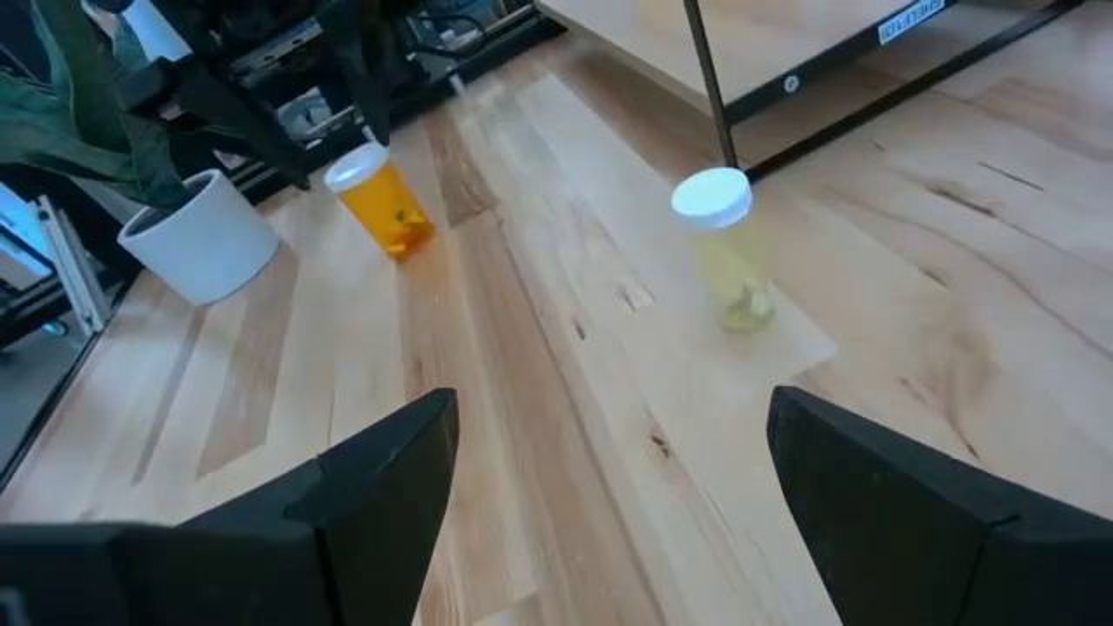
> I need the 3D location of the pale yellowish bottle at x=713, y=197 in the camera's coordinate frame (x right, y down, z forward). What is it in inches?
(2.1, -1.5, 7.5)
